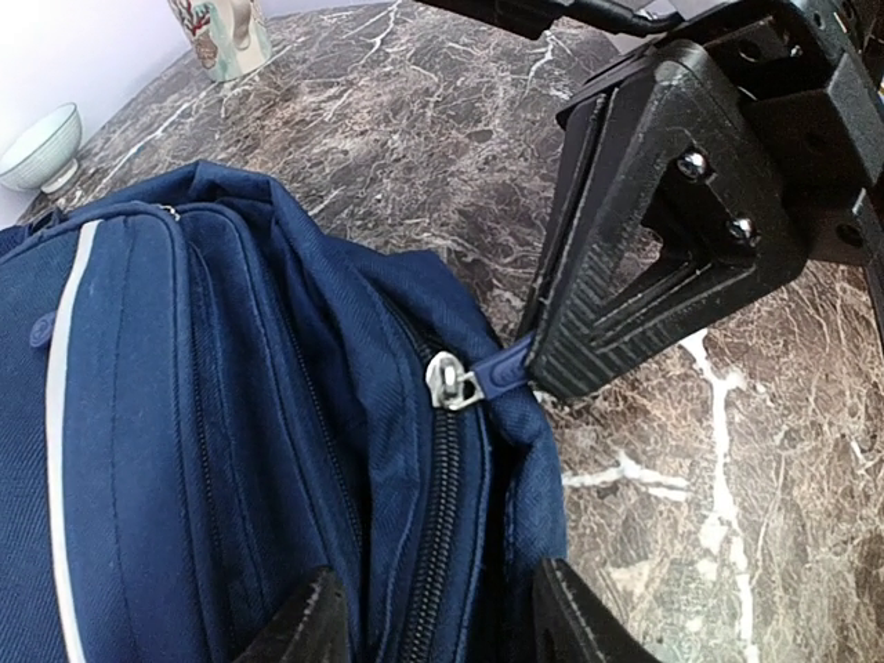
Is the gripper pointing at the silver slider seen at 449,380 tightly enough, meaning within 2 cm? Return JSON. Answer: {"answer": false}
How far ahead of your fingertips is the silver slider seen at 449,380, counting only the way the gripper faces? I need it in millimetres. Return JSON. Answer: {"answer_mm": 37}
